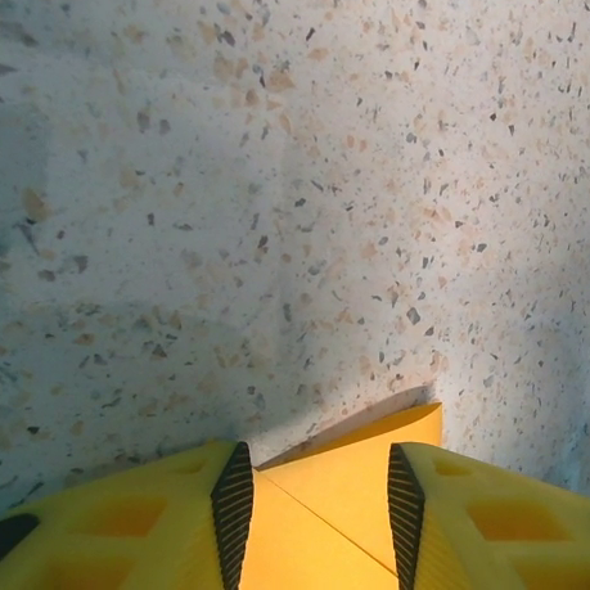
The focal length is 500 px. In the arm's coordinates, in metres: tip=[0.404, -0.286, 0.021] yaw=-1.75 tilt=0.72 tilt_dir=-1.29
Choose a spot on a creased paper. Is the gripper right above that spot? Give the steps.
Creased paper: at (337, 500)
Spot straight below the gripper: (287, 443)
Offset right in the picture: about 0.014 m
Offset up in the picture: about -0.019 m
Picture right, in the arm's axes = (cos(yaw), sin(yaw)) = (cos(-1.75), sin(-1.75)) = (-0.178, -0.984)
Picture up, in the arm's axes = (-sin(yaw), cos(yaw)) = (0.984, -0.178)
Move = offset right * picture right + offset up * picture up = 0.014 * (-0.178, -0.984) + (-0.019) * (0.984, -0.178) = (-0.021, -0.010) m
New position = tip + move = (0.404, -0.286) + (-0.021, -0.010) = (0.383, -0.296) m
Length of the move = sqrt((-0.021)^2 + (-0.010)^2) = 0.023 m
Lined up (within 0.02 m)? 0.023 >= 0.02, so no
